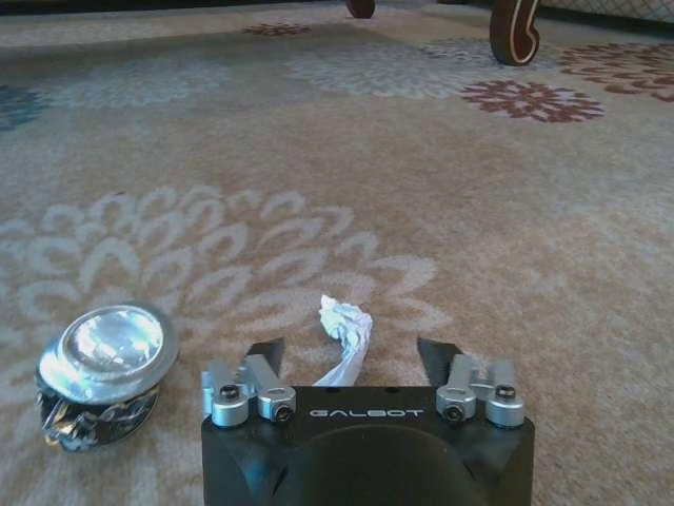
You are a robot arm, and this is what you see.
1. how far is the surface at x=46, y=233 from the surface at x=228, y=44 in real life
About 82.5 centimetres, straight-line.
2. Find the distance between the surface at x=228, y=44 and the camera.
It's 101.6 centimetres away.
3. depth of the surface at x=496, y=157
About 48.6 centimetres.
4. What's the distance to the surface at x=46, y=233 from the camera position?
About 36.4 centimetres.
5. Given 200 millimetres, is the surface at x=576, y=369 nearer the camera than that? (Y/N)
N.
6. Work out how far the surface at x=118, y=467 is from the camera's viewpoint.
20.1 centimetres or so.
